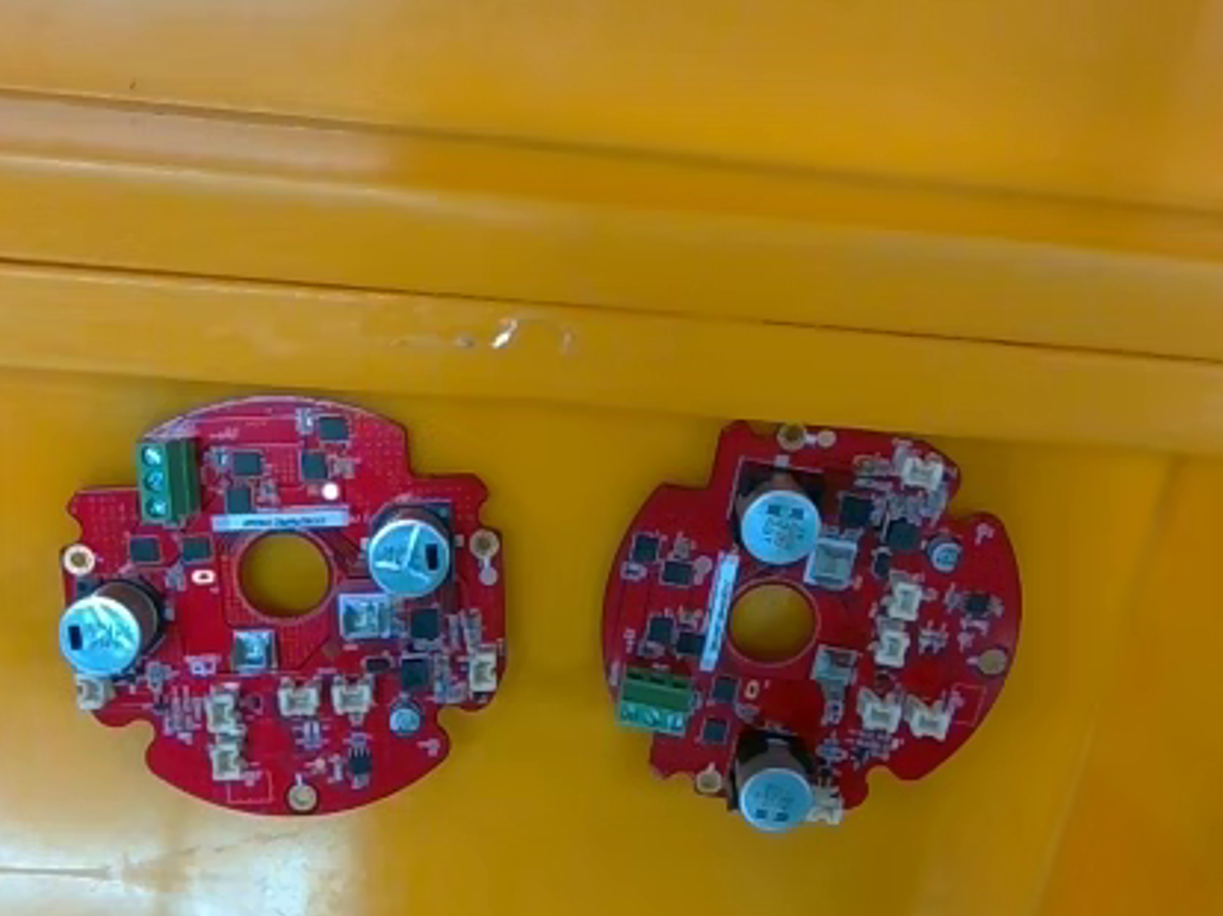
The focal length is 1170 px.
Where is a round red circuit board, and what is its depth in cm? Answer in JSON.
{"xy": [905, 630], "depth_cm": 25.3}
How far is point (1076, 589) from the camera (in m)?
0.268
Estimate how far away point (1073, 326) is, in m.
0.178
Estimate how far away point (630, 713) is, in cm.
25.3
